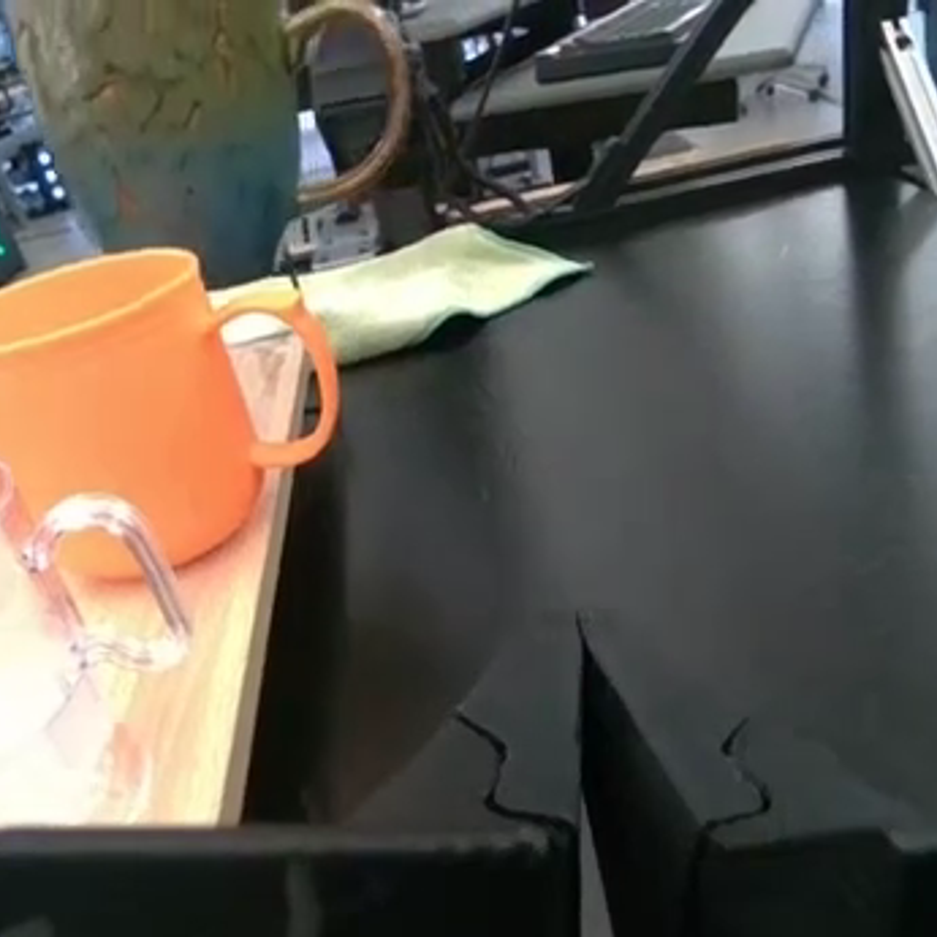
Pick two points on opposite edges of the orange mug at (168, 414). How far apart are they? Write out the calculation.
Physical size ≈ 10.5 cm
Edges: (70, 266), (240, 522)
Apparent size = √((240 - 70)² + (522 - 266)²) = 307 px
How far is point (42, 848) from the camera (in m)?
0.035
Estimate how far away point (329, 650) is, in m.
0.313
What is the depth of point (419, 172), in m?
0.665
